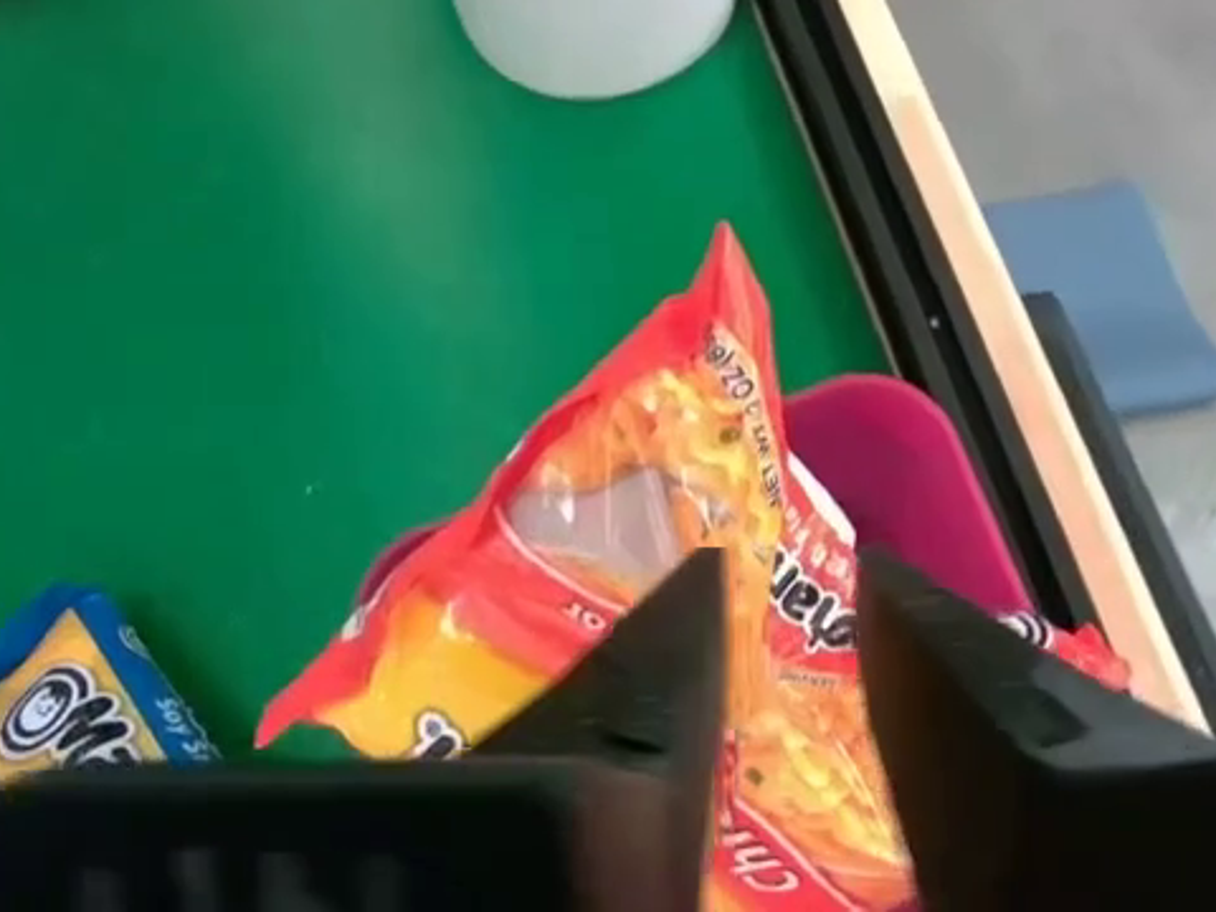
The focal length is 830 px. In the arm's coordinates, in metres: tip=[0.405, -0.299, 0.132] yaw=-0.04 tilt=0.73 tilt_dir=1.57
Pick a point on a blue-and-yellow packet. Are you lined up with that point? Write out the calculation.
Blue-and-yellow packet: pixel (67, 700)
Going straight down, the gripper lands at: (802, 620)
Gap right in the image ≈ -0.187 m
Gap up in the image ≈ -0.005 m
Image right, in the arm's axes = (cos(yaw), sin(yaw)) = (cos(-0.04), sin(-0.04)) = (0.999, -0.040)
Image up, in the arm's axes = (-sin(yaw), cos(yaw)) = (0.040, 0.999)
Move = gap right × image right + gap up × image up = -0.187 × (0.999, -0.040) + (-0.005) × (0.040, 0.999) = (-0.187, 0.002) m
New position = tip + move = (0.405, -0.299) + (-0.187, 0.002) = (0.218, -0.297) m
Length of the move = √((-0.187)² + 0.002²) = 0.187 m
Lined up (within 0.02 m)? 0.187 ≥ 0.02, so no
